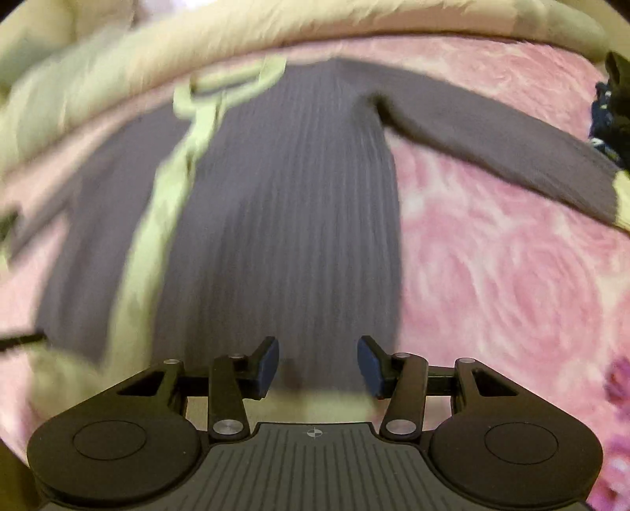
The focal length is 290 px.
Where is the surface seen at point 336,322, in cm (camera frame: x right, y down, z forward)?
(1.2, 3.4, 18.7)

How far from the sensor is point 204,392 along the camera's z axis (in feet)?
0.275

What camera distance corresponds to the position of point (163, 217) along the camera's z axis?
0.256 meters

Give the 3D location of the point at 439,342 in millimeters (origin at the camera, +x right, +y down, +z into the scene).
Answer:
(82, 49, 180)

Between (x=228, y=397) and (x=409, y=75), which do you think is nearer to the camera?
(x=228, y=397)

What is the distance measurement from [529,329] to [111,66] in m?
0.910

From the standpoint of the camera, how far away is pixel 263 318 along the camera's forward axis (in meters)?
0.196

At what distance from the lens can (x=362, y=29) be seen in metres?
0.398

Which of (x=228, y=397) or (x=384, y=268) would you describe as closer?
(x=228, y=397)

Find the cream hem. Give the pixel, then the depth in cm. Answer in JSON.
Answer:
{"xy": [323, 397], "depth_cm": 16.8}

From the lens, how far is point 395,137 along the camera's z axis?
26.7 centimetres

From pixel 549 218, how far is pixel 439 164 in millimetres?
121

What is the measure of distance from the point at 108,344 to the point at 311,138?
27.1cm

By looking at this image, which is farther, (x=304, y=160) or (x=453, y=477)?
(x=304, y=160)

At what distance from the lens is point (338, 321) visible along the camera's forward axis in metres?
0.187

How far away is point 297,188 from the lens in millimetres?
240

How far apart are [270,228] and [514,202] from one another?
0.720 feet

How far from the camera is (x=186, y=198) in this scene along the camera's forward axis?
0.262m
